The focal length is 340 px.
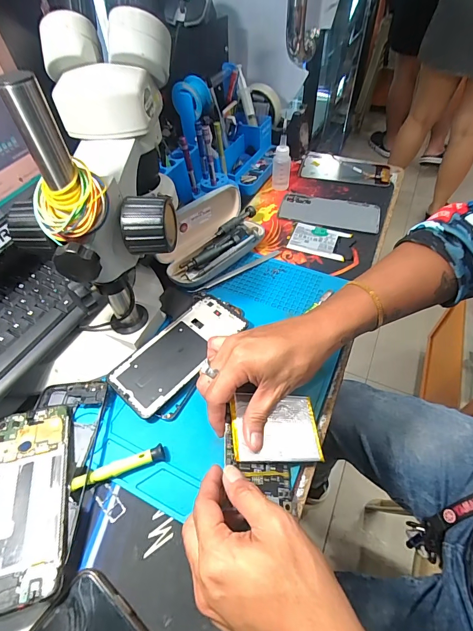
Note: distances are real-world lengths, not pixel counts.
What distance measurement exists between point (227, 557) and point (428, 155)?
2113 mm

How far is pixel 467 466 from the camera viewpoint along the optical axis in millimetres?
442

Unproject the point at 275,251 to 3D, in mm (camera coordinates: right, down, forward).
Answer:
(58, -95, 501)

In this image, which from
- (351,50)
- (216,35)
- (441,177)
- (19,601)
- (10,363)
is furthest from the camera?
(351,50)

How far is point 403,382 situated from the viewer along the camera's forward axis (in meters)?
1.111

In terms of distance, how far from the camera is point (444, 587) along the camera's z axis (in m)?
0.410

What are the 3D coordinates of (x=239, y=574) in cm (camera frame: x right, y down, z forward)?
(0.2, 15.2, 19.9)

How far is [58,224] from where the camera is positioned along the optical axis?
10.52 inches

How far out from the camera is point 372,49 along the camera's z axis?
2.080 meters

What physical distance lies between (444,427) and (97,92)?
597 mm

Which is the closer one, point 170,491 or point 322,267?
point 170,491

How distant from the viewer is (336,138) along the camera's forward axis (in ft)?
6.137

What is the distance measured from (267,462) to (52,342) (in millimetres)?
256

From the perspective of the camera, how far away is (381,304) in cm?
32.2

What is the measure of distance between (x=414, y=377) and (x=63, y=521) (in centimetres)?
109.5

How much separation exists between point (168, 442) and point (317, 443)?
5.71 inches

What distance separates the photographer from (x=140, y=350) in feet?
1.261

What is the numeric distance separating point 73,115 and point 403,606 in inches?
26.28

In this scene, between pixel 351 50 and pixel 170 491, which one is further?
pixel 351 50

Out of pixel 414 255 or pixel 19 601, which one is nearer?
pixel 19 601

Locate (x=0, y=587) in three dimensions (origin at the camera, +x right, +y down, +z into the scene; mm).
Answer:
(-171, 197, 245)

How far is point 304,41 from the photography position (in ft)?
2.032

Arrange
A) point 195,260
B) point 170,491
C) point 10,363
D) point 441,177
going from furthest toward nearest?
point 441,177, point 195,260, point 10,363, point 170,491
